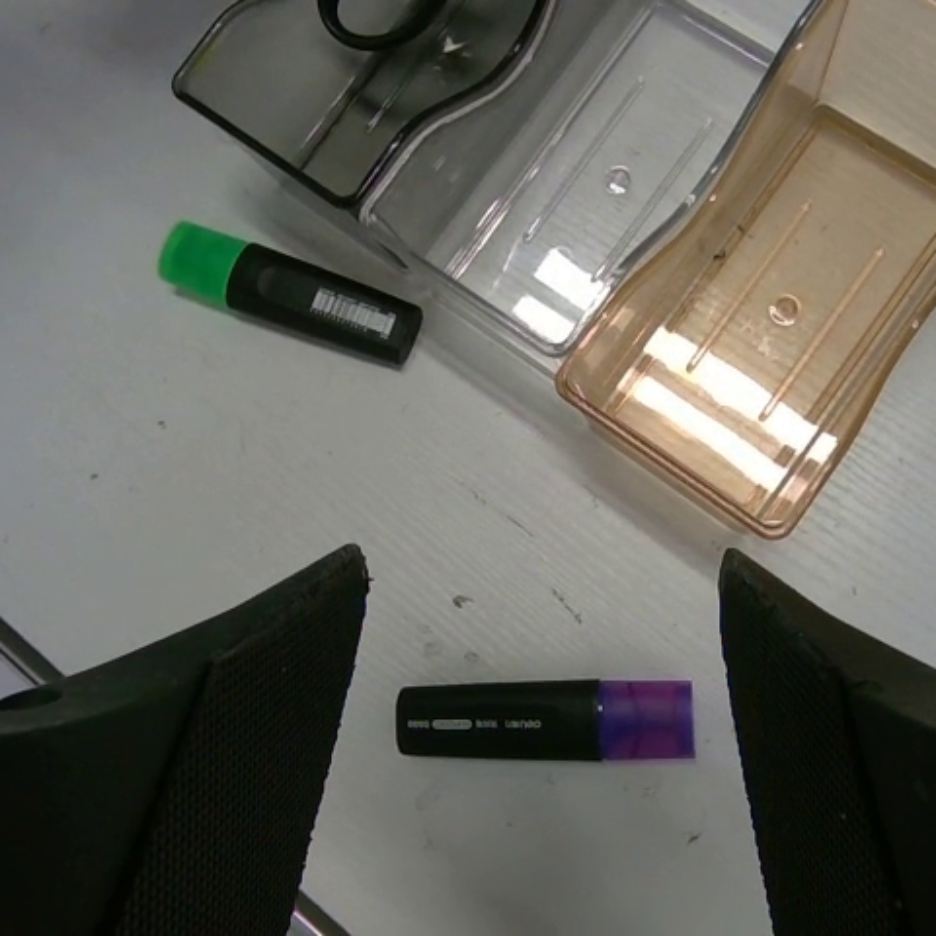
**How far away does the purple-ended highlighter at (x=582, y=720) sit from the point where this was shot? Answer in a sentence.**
The estimated depth of the purple-ended highlighter at (x=582, y=720) from the camera is 26 cm.

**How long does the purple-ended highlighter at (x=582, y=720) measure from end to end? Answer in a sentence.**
The length of the purple-ended highlighter at (x=582, y=720) is about 10 cm.

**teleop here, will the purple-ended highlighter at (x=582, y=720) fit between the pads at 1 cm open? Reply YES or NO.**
NO

